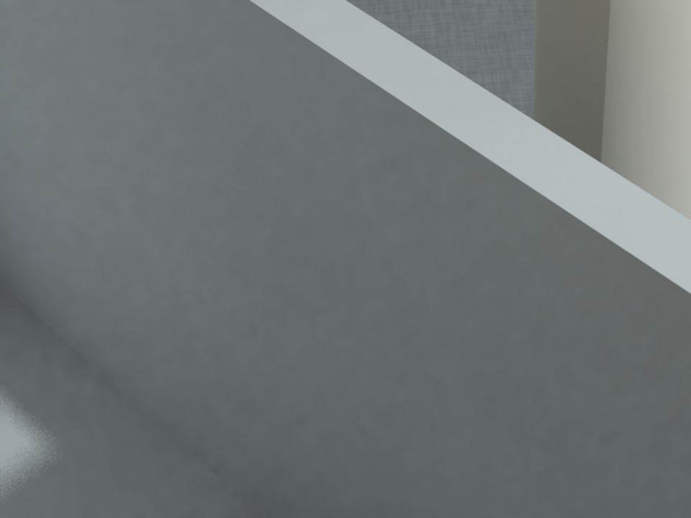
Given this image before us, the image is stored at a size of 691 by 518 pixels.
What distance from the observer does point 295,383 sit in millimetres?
476

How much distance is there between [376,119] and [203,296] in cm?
13.7

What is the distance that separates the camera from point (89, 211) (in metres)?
0.52

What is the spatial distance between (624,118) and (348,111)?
0.198ft

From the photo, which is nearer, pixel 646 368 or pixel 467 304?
pixel 646 368

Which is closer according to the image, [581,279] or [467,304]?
[581,279]

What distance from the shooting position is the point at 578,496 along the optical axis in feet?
1.28

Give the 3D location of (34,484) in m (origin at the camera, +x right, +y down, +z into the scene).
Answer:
(-0.098, 0.071, 0.567)

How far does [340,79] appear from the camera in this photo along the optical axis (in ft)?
1.21

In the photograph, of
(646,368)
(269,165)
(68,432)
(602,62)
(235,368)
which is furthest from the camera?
(68,432)

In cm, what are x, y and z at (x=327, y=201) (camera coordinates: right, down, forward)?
(-0.4, -1.3, 40.4)

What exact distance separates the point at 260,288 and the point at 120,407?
143mm

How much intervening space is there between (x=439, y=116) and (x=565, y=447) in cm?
8.0

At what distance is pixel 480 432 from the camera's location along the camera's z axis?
1.345 feet

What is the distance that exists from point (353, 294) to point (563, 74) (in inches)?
2.81

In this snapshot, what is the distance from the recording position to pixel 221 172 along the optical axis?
439 millimetres

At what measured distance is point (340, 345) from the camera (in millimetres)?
441

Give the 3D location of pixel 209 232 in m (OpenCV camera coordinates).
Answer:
(-0.035, -0.007, 0.464)

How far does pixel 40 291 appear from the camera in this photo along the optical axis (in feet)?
1.96

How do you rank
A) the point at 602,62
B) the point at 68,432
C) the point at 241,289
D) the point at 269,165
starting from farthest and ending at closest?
the point at 68,432 → the point at 241,289 → the point at 269,165 → the point at 602,62

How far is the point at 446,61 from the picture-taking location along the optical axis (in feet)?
5.94

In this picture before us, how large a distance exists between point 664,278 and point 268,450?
218 mm
